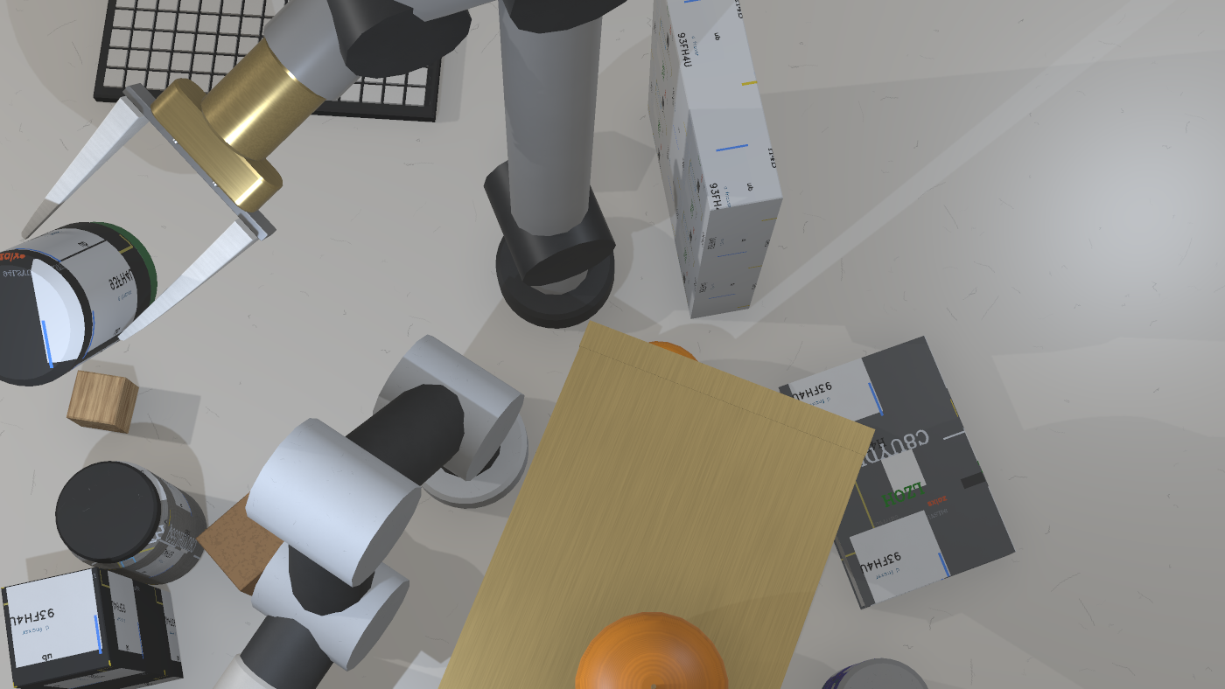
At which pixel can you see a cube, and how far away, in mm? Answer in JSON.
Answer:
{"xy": [102, 401], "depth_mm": 1291}

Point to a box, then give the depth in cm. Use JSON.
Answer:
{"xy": [712, 150], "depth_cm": 108.7}

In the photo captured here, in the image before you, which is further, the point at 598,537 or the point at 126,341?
the point at 126,341

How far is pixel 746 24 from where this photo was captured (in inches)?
55.82

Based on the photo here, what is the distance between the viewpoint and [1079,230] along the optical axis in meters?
1.37

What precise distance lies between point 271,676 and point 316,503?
0.18 metres

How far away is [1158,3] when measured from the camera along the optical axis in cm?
142.3

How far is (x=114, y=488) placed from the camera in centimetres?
116.8

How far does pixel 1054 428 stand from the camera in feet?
4.35

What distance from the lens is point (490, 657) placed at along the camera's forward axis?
34.87 inches

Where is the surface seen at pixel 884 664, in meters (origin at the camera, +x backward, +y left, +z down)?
(-1.170, -0.201, 0.238)

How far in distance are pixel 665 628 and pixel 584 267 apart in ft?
1.49

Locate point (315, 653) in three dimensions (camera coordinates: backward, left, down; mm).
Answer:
(-1096, 206, 215)

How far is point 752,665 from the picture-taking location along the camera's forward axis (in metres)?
0.88

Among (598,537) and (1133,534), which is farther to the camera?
(1133,534)

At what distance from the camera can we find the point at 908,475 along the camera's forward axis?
1.29 m

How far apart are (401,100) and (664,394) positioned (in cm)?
56.2

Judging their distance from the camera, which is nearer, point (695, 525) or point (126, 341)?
point (695, 525)

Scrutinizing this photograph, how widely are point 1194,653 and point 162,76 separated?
100.0 centimetres
